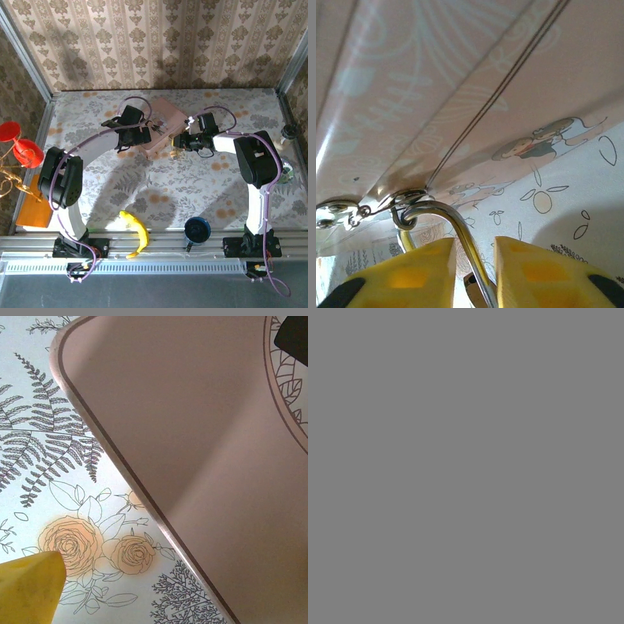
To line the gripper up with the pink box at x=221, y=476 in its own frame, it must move 3.0 centimeters up.
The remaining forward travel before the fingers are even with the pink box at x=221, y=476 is 1.2 centimeters.
